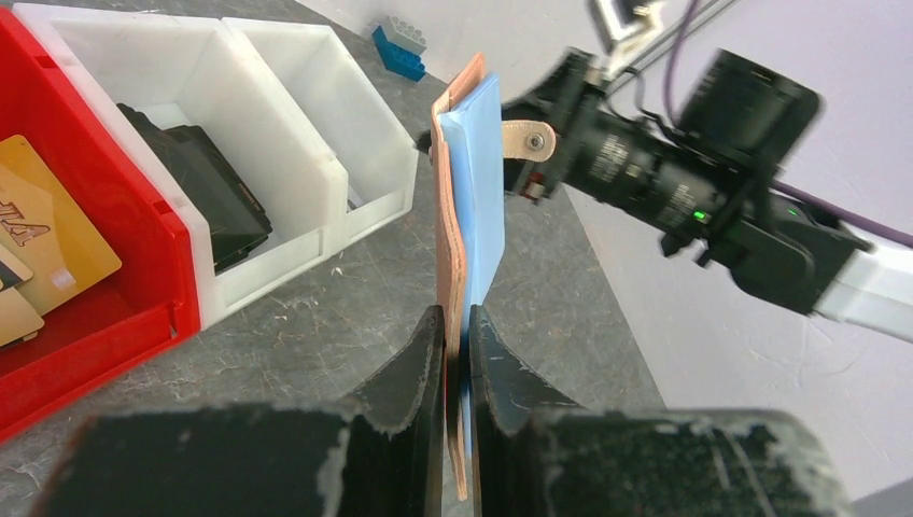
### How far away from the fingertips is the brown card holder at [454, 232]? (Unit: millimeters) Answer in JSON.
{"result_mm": 43}

